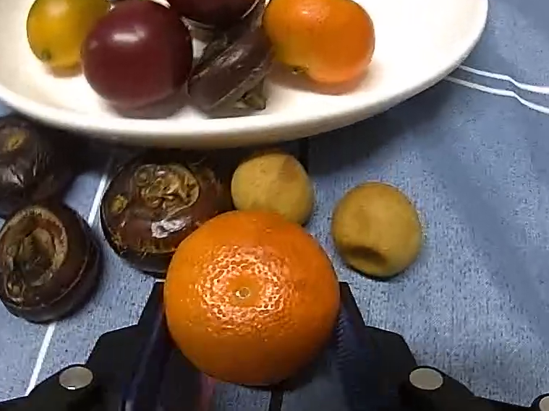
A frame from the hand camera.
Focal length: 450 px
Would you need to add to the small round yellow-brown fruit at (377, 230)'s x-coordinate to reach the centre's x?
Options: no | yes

no

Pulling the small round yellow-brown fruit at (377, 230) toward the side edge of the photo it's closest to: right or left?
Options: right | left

right

